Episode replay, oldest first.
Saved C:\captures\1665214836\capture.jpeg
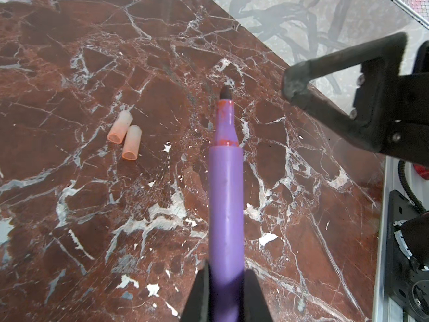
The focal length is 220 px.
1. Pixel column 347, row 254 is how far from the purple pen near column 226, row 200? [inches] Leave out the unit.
11.1
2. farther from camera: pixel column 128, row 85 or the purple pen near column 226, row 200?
pixel column 128, row 85
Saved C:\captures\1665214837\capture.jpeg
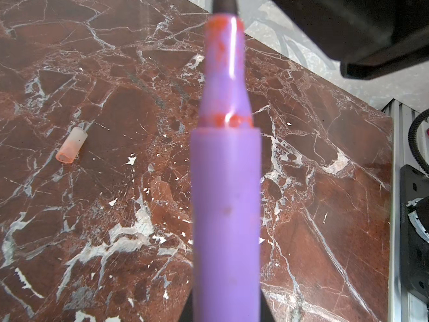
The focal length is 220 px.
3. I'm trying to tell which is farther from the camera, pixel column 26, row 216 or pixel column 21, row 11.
pixel column 21, row 11
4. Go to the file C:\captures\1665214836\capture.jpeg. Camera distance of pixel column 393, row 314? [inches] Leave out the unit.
10.3
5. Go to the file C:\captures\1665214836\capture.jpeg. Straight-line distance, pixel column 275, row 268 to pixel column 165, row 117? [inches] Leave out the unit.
8.7
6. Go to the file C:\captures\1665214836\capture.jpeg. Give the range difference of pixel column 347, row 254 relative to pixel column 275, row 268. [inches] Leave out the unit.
1.8
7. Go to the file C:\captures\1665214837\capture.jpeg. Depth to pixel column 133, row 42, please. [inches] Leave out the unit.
15.1
